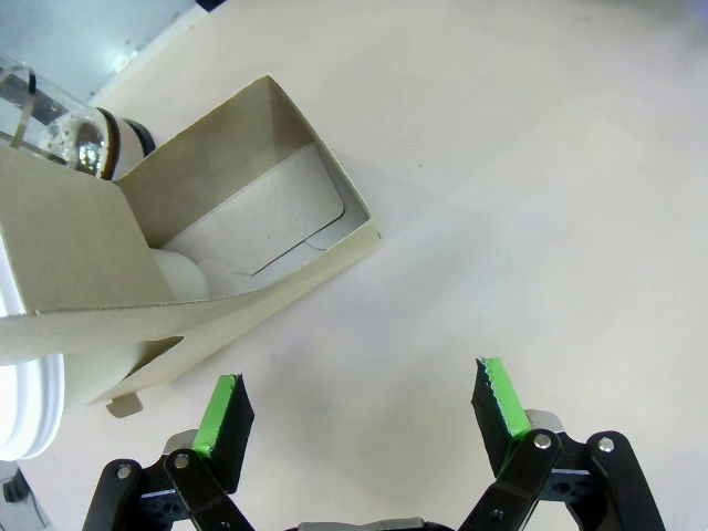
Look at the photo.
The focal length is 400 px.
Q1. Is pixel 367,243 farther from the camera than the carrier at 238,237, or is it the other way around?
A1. carrier at 238,237

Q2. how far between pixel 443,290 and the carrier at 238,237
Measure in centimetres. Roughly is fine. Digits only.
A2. 14

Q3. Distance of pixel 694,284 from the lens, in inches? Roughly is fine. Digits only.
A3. 8

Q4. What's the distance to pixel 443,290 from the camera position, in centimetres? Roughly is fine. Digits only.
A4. 24

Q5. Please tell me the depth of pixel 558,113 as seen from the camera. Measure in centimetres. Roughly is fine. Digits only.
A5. 24

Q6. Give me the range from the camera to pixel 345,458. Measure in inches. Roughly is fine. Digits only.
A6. 9

